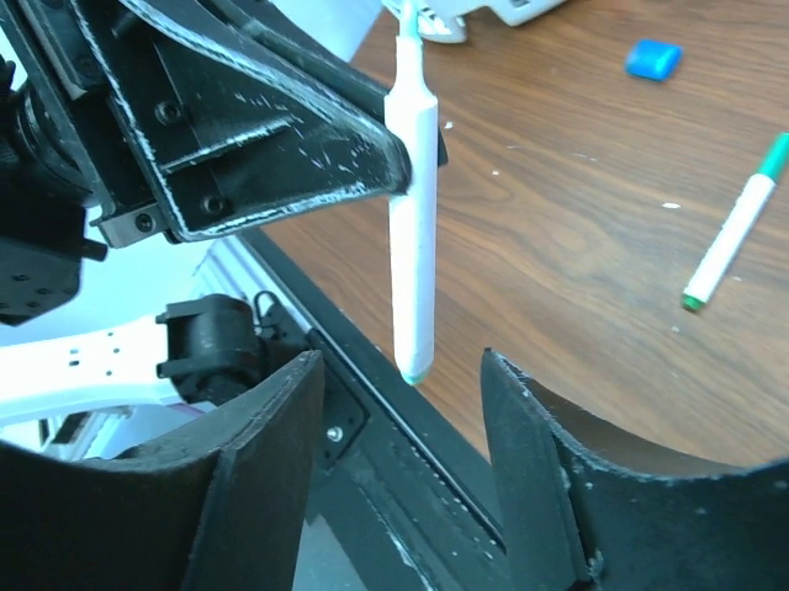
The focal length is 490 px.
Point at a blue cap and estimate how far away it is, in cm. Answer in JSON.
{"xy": [652, 58], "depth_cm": 35.7}
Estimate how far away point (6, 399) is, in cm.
34.9
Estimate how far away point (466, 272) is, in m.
0.422
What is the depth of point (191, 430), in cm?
8.6
